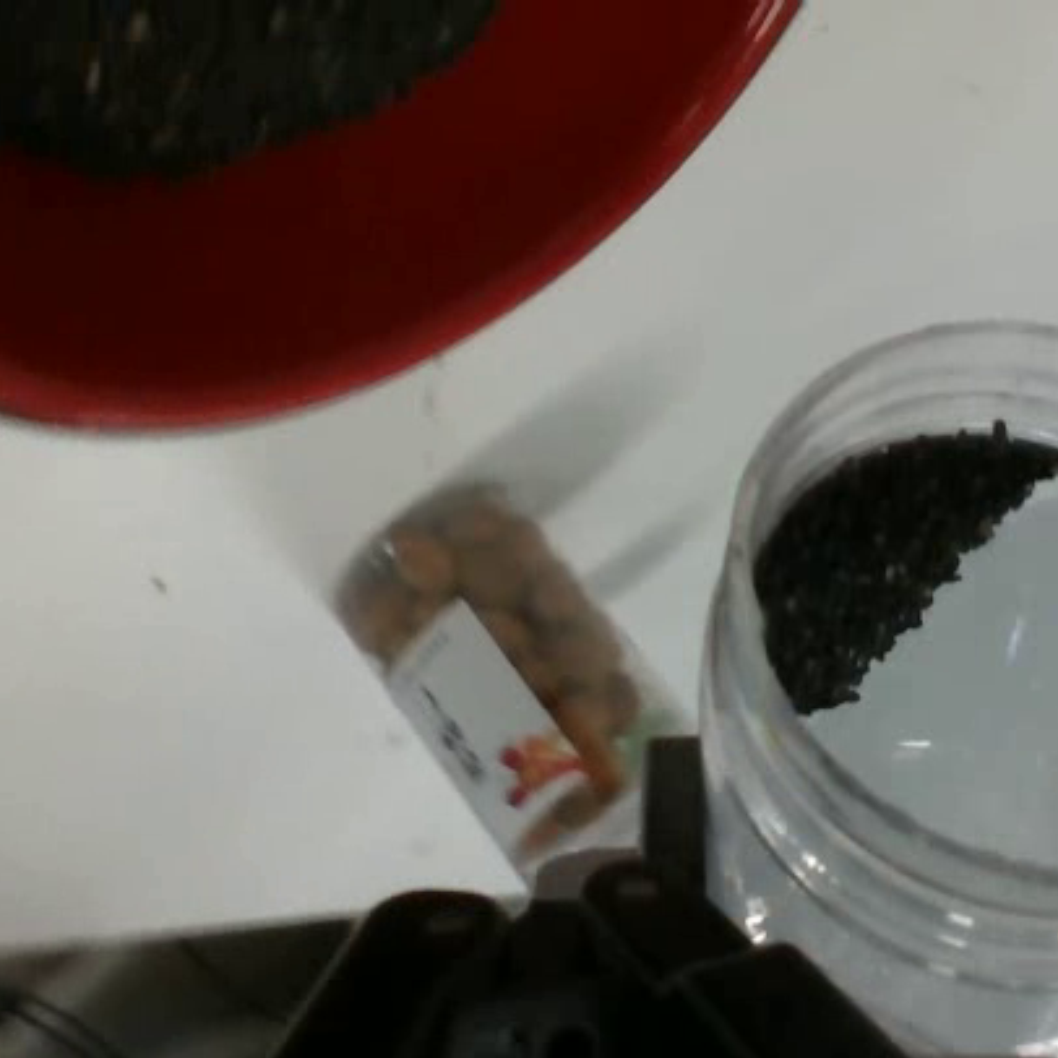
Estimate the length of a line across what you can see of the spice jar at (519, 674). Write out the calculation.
Physical size ~ 6.0 cm
Opposite edges: (427, 741), (605, 613)
Size in the image = sqrt((605 - 427)**2 + (741 - 613)**2) = 219 px
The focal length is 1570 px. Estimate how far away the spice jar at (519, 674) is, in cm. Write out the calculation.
Distance from the camera = focal length * physical size / size in the image = 1570 * 6.0 / 219 = 43.0 cm
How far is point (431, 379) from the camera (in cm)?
38.7
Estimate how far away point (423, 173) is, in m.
0.26
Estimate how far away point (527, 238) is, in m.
0.26
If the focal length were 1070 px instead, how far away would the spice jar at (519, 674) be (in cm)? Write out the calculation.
Distance from the camera = focal length * physical size / size in the image = 1070 * 6.0 / 219 = 29.3 cm
